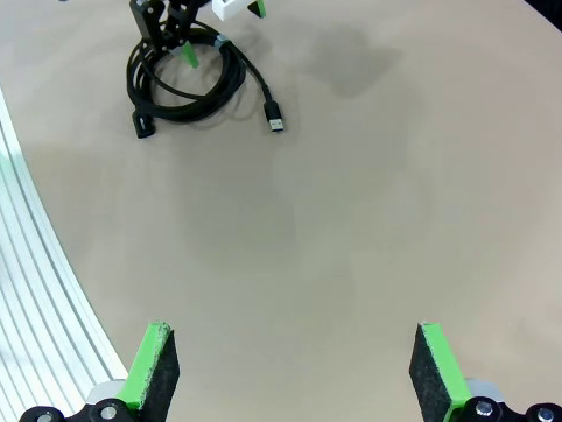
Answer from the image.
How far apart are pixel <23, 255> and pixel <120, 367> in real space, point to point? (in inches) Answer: About 10.2 inches, straight-line.
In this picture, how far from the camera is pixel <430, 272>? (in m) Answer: It's about 0.348 metres away.
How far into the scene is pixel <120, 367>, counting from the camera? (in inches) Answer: Somewhere near 20.4 inches.
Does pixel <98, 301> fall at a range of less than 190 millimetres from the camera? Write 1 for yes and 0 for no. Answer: 0
